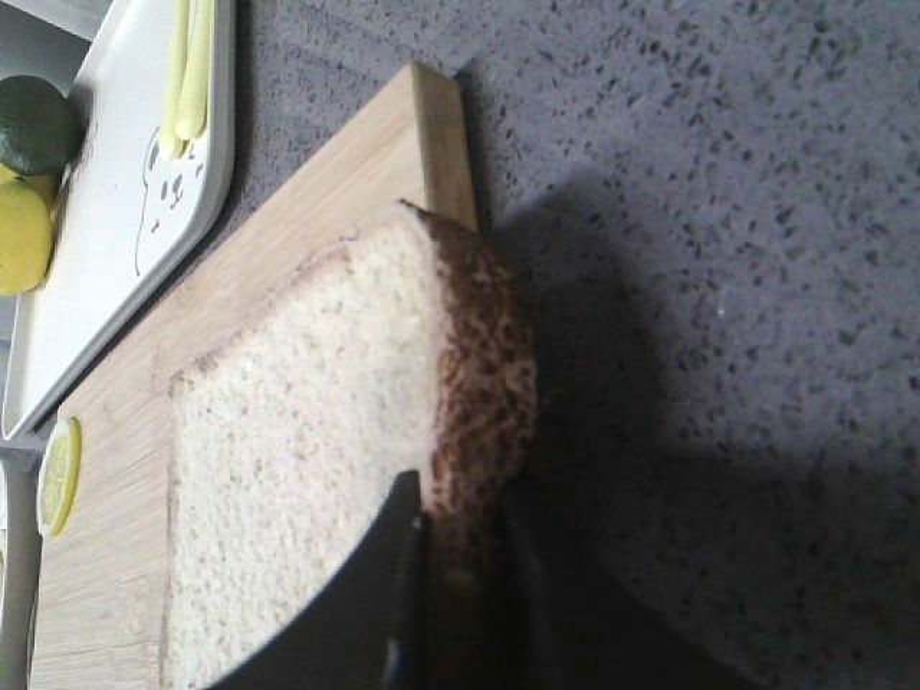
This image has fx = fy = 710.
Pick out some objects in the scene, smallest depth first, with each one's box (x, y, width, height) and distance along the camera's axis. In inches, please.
bread slice: [162, 204, 373, 485]; 5.1 in
wooden cutting board: [30, 65, 446, 625]; 11.1 in
pale yellow stick: [175, 0, 39, 141]; 13.3 in
yellow lemon slice: [36, 418, 46, 118]; 13.9 in
pale yellow stick: [158, 0, 32, 160]; 13.9 in
white tray: [1, 0, 235, 440]; 16.4 in
yellow fruit: [0, 164, 59, 44]; 22.1 in

